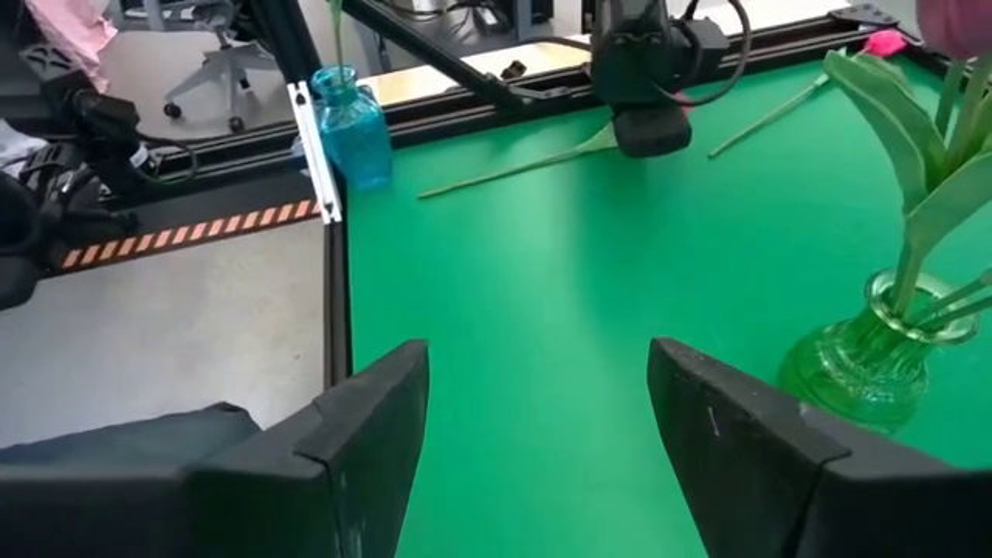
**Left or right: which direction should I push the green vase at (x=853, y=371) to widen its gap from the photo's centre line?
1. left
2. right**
2

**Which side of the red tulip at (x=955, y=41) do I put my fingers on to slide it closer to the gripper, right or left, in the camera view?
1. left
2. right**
2

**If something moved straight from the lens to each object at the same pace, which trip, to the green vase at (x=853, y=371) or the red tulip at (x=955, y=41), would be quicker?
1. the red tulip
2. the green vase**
1

